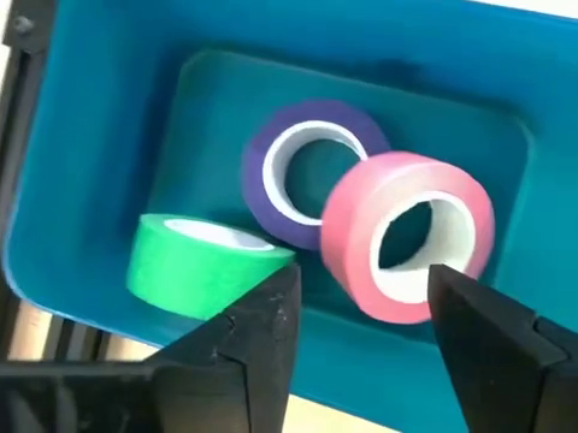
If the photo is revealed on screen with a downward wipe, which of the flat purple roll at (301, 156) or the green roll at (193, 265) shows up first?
The flat purple roll.

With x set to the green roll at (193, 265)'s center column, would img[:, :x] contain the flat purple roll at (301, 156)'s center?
No.

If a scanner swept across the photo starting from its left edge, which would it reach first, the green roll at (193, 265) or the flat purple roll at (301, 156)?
The green roll.

